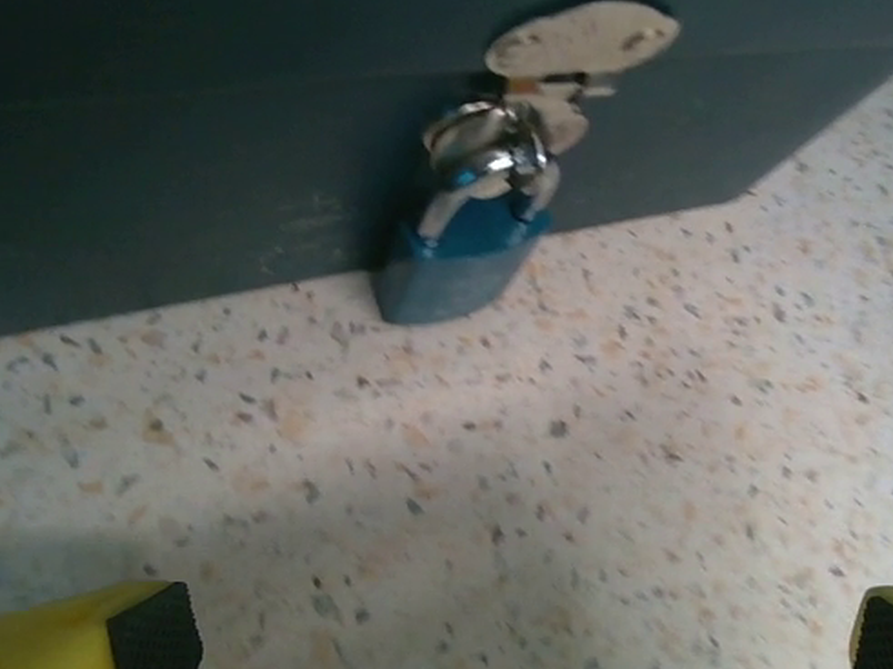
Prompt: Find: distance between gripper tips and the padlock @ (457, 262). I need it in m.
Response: That's about 0.052 m.

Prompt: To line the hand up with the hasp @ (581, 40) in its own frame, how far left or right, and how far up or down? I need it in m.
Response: The gripper should go 0.006 m right and 0.069 m up.

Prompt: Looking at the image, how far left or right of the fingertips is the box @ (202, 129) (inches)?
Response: 1.3 in left, approximately.

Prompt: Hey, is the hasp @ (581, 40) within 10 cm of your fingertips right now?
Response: yes

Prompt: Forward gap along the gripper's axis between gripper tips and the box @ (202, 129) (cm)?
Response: 0.8 cm.

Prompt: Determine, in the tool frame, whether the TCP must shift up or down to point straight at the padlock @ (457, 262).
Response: Go up.

